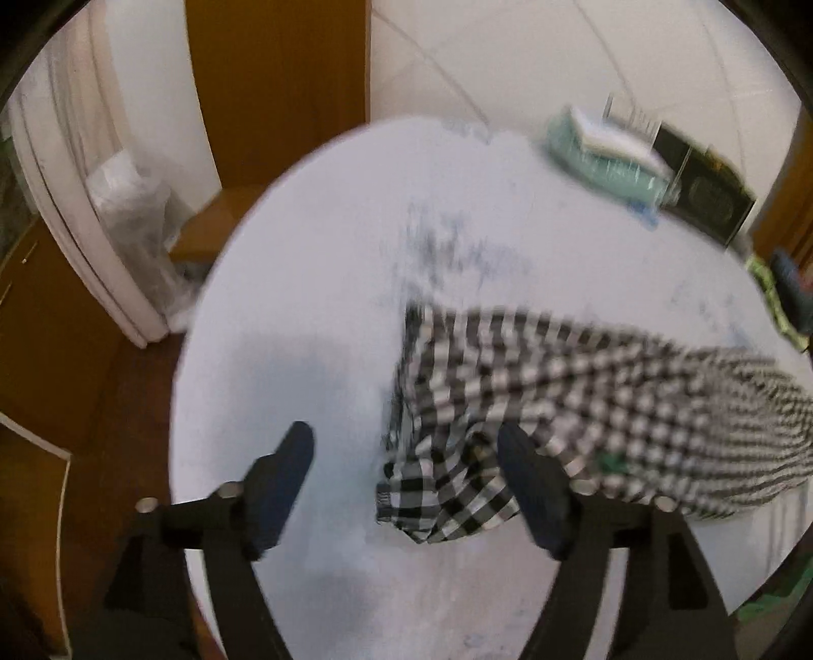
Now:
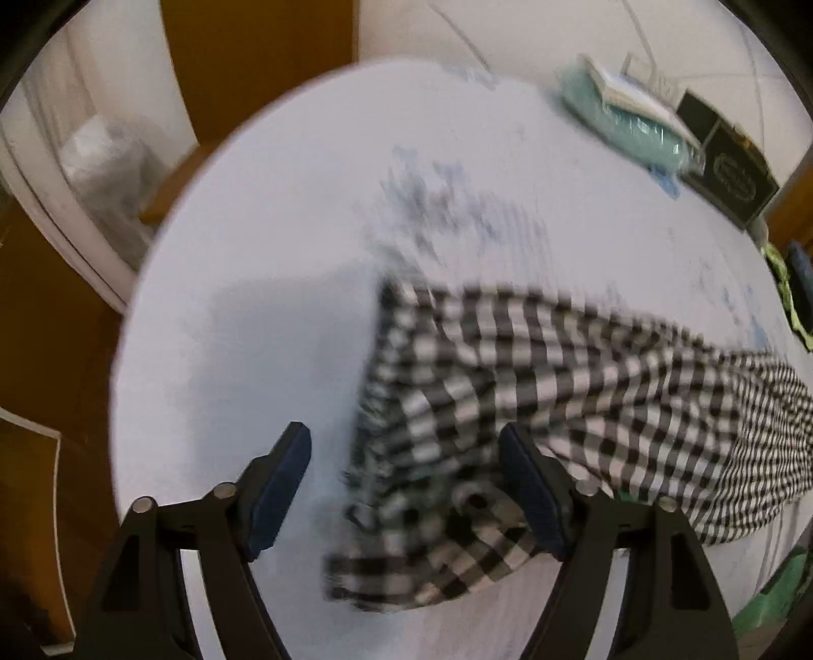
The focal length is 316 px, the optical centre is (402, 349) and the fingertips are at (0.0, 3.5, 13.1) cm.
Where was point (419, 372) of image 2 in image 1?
[437, 367]
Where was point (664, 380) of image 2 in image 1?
[632, 372]
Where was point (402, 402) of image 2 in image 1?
[426, 385]
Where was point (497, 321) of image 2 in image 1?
[492, 334]
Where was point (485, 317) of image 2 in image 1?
[484, 332]
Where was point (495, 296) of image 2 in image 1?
[491, 318]
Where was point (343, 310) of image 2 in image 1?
[373, 329]
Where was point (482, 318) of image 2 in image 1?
[482, 333]
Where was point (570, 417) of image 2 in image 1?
[552, 397]
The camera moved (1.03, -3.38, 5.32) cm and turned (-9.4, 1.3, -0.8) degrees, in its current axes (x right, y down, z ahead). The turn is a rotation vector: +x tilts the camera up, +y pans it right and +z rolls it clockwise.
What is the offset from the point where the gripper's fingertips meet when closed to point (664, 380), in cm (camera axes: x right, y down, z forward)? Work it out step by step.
Match in image 1: (632, 372)
Lens distortion: significant, but it mostly cancels in the depth
Without the rotation = (632, 372) rotated by (9.4, -1.3, 0.8) degrees = (621, 323)
Disparity in y = 323 - 380 = -57 px
Pixels from centre = 323 - 349 = -26 px
Depth = (focal length * move down - pixels from centre * move ahead) / disparity = (316 * (-3.38) - (-26) * 5.32) / (-57) = (-1068.08 - (-138.32)) / (-57) = -929.76 / (-57) = 16.3 cm
Right of the camera: about 18.3 cm
Down from the camera: about 2.1 cm
From the fingertips = (right, down, depth) - fingertips = (18.3, 2.1, 16.3) - (0.0, 3.5, 13.1) = (18.3, -1.4, 3.2) cm
Is that point where the fingertips would close? no
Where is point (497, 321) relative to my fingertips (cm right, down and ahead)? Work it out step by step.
Match in image 1: (492, 334)
Lens distortion: small
Without the rotation = (492, 334) rotated by (9.4, -1.3, 0.8) degrees = (487, 283)
Disparity in y = 283 - 321 = -38 px
Pixels from centre = 283 - 349 = -66 px
Depth = (focal length * move down - pixels from centre * move ahead) / disparity = (316 * (-3.38) - (-66) * 5.32) / (-38) = (-1068.08 - (-351.12)) / (-38) = -716.96 / (-38) = 18.9 cm
Right of the camera: about 5.9 cm
Down from the camera: about -1.8 cm
From the fingertips = (right, down, depth) - fingertips = (5.9, -1.8, 18.9) - (0.0, 3.5, 13.1) = (5.9, -5.3, 5.8) cm
Is that point where the fingertips would close? no
